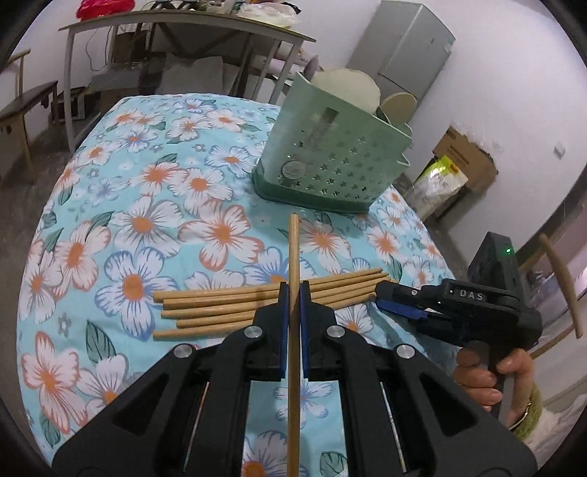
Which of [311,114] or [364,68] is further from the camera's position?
[364,68]

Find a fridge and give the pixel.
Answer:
[414,55]

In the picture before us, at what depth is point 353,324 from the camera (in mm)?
187

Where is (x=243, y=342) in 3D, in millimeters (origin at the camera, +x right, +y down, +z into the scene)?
(-18, 38, 71)

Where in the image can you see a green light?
(509, 250)

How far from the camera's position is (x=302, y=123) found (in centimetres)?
18.9

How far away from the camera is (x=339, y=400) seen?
0.445 ft

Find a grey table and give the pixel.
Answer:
(183, 16)

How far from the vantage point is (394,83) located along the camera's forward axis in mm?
1523

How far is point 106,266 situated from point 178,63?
142.3 cm

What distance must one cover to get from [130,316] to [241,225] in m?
0.13

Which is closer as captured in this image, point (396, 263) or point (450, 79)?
point (396, 263)

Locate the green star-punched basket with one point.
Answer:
(330, 161)

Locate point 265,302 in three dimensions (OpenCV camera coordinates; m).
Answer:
(-0.023, 0.053, 0.167)

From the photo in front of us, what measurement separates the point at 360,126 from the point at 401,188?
5.986 ft

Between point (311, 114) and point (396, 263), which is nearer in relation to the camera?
point (311, 114)

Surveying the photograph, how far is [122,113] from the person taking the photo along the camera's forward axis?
26.3cm

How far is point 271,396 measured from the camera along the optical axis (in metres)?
0.12

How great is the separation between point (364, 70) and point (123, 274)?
2246mm

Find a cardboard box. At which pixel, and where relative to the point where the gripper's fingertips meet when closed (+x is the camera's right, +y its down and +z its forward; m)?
[466, 161], offset (1.235, -0.551, 1.083)

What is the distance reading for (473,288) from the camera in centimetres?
13.1

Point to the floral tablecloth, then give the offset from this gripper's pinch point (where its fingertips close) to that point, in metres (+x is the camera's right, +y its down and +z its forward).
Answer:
(139,228), offset (-0.128, -0.039, 0.023)

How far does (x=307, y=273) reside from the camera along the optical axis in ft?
0.68
